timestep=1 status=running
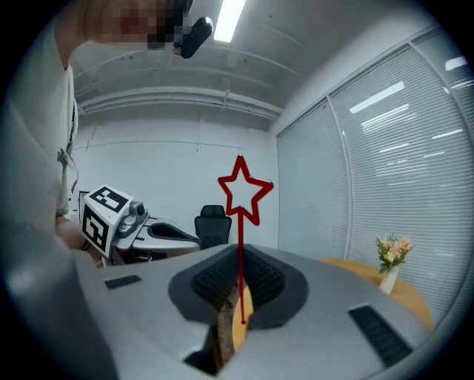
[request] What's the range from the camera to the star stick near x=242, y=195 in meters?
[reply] 1.90m
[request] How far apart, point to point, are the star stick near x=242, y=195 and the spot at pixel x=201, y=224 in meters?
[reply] 0.81m
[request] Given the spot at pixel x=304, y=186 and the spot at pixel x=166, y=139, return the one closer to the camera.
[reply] The spot at pixel x=304, y=186
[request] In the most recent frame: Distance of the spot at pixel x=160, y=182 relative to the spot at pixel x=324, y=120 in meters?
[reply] 2.45m
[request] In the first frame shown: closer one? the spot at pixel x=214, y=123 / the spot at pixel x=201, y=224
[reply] The spot at pixel x=201, y=224
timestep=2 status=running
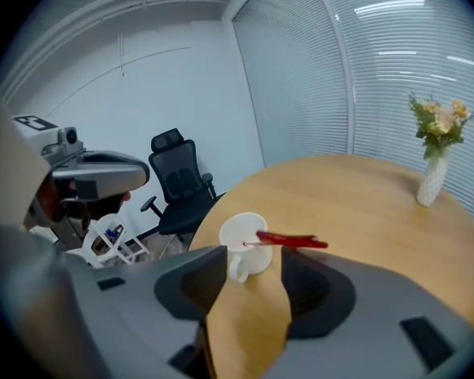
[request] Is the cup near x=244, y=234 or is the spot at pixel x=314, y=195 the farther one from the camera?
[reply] The spot at pixel x=314, y=195
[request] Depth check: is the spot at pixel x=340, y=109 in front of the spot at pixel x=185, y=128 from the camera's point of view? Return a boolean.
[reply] True
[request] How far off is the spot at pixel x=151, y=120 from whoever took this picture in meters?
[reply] 1.18m
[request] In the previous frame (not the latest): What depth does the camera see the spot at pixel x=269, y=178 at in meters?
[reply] 2.07m
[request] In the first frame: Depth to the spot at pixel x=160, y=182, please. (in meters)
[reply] 1.60m
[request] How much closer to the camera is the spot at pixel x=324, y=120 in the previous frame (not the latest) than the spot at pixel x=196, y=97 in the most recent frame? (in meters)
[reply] 0.29m
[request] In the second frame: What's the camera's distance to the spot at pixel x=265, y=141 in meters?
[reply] 1.48m
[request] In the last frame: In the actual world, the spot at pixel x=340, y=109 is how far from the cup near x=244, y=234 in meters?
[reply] 0.97m
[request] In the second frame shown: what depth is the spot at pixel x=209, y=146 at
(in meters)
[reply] 1.54m
